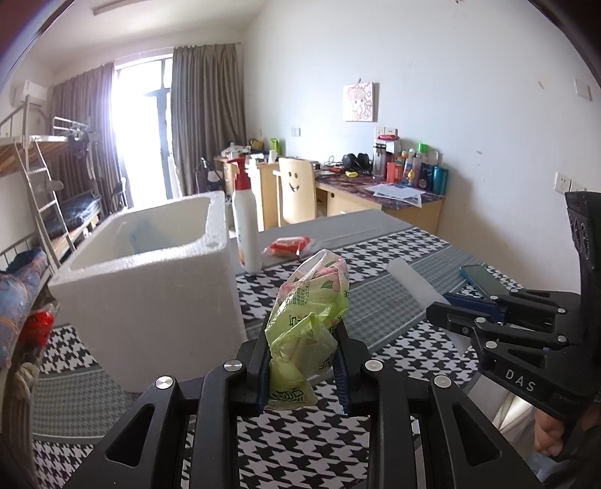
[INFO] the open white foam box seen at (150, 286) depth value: 135 mm
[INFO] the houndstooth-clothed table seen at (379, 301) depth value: 339 mm
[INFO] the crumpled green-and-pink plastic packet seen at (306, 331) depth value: 85 mm
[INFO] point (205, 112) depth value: 2785 mm
